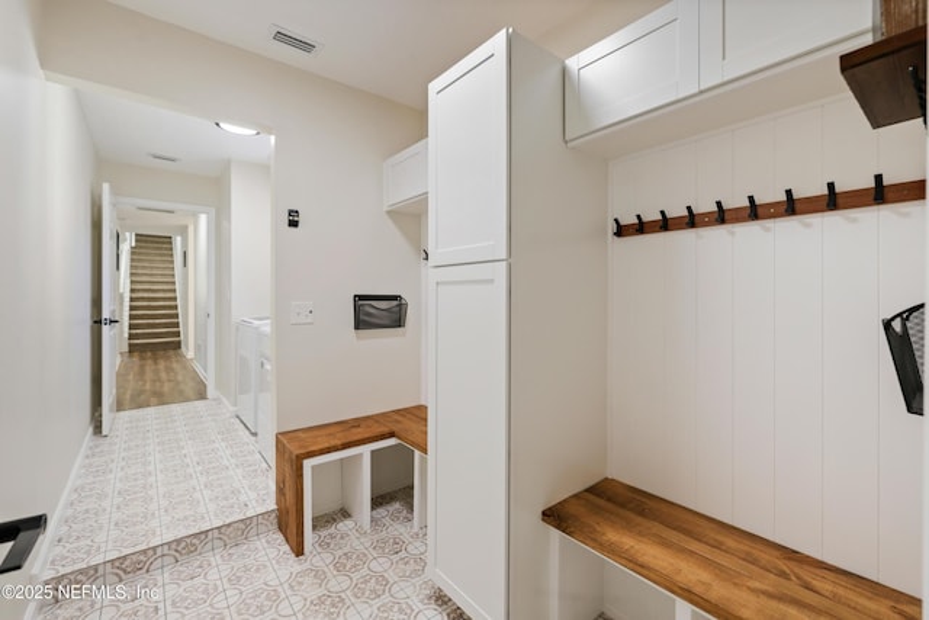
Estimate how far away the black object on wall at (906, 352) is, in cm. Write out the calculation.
Opposite edges: (912, 306), (912, 415)
True span ≈ 27.7 cm
Span in the image = 415 - 306 = 109 px
Focal length ≈ 410 px
Distance from the camera = focal length · true span / span in the image = 410 · 27.7 / 109 = 104.2 cm
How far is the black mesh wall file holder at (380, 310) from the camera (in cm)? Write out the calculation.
Opposite edges: (353, 312), (407, 312)
True span ≈ 34.8 cm
Span in the image = 407 - 353 = 54 px
Distance from the camera = focal length · true span / span in the image = 410 · 34.8 / 54 = 264.2 cm
